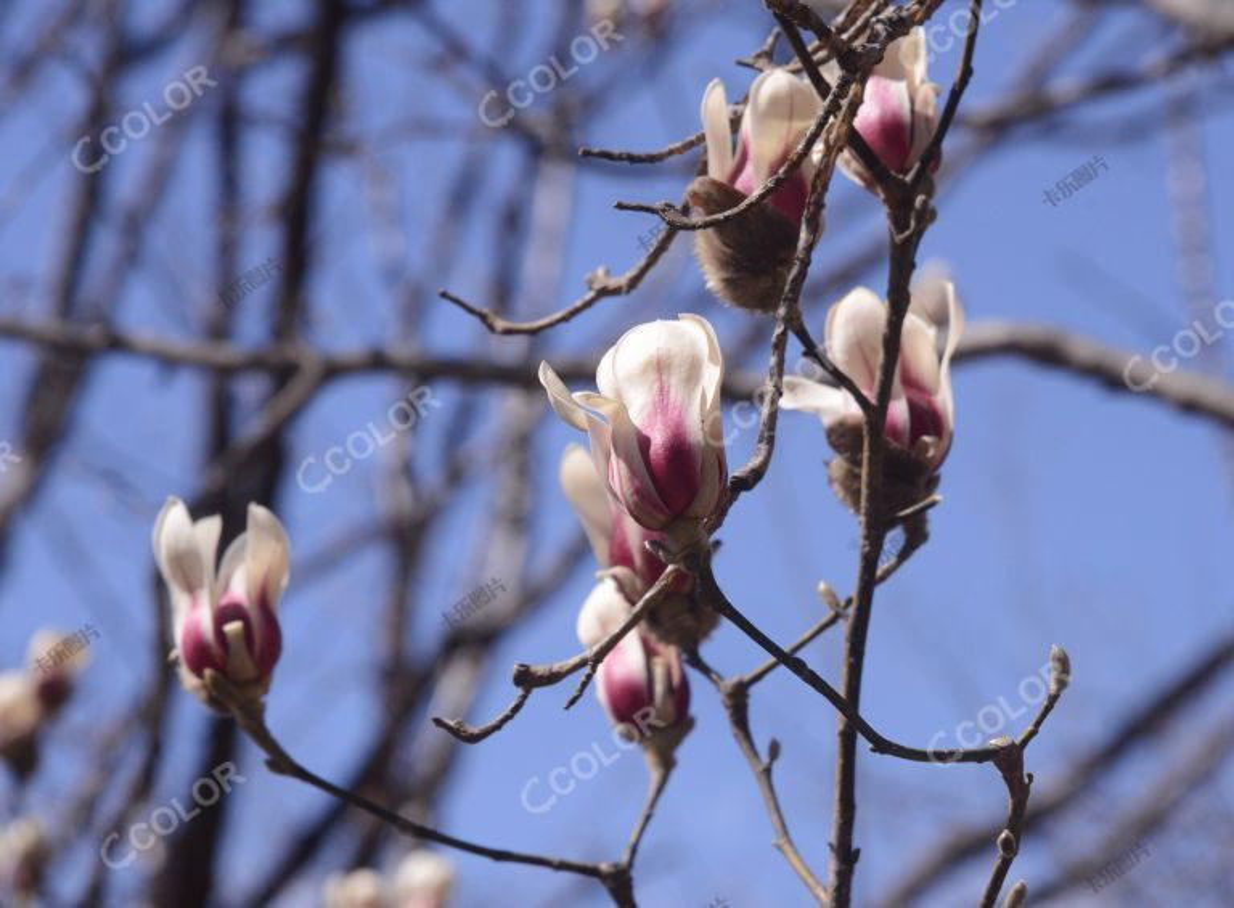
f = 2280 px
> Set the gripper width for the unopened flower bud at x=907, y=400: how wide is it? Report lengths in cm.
5.1 cm
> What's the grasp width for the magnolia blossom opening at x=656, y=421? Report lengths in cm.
4.2 cm
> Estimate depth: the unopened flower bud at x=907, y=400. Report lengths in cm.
69.6 cm
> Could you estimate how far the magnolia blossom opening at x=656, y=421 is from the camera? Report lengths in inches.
24.6 in
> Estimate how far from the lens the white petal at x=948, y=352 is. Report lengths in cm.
67.9 cm
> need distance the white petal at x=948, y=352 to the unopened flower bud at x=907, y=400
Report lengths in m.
0.024 m
